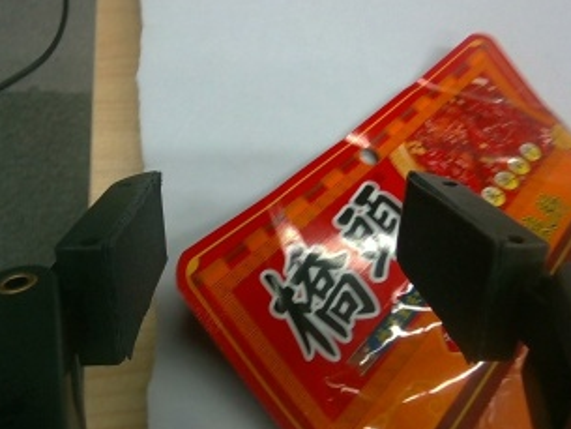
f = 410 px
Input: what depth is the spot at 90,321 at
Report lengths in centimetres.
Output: approx. 7.2cm
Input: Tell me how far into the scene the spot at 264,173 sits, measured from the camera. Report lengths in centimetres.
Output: approx. 15.0cm
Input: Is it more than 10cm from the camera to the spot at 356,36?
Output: yes
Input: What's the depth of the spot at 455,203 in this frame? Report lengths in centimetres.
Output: approx. 9.0cm
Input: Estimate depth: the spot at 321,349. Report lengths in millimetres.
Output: approx. 119mm
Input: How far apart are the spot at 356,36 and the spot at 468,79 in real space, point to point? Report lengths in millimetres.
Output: approx. 55mm
